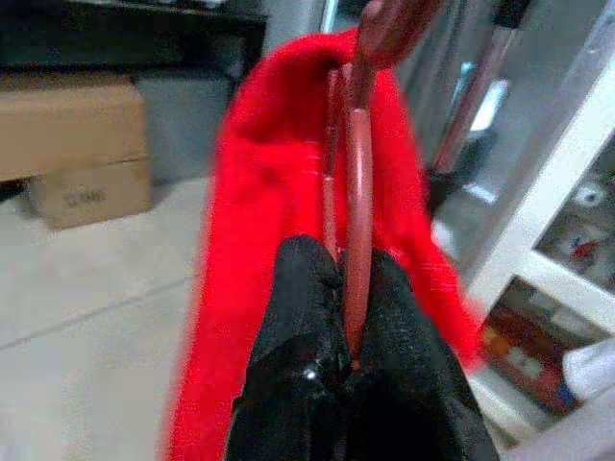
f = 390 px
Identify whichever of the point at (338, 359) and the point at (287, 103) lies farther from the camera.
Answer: The point at (287, 103).
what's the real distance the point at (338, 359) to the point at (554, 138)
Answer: ~77.5 centimetres.
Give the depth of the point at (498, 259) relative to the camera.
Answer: ~80.3 centimetres.
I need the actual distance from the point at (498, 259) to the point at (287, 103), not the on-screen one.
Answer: ~78.9 centimetres.
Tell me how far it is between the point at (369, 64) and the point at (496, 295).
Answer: ~86.7 centimetres.
